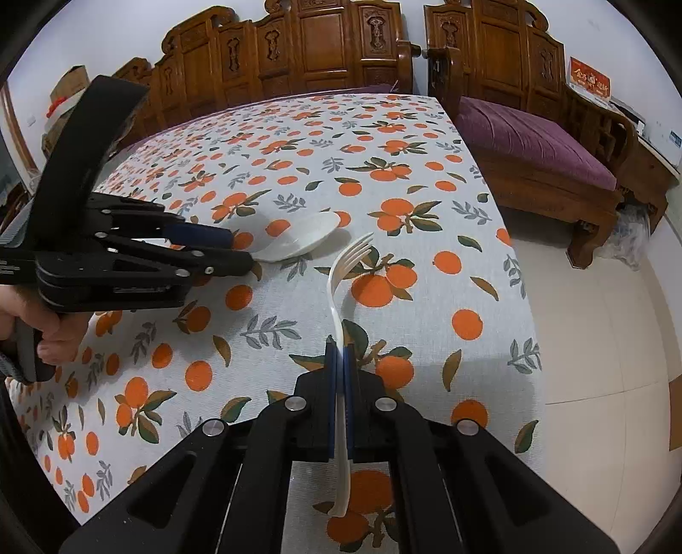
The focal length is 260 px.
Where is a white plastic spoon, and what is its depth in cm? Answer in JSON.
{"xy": [306, 233], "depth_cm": 19.4}
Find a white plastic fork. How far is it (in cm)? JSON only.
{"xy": [349, 258], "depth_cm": 16.4}
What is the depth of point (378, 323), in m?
0.154
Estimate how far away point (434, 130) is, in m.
0.318
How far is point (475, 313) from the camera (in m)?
0.149
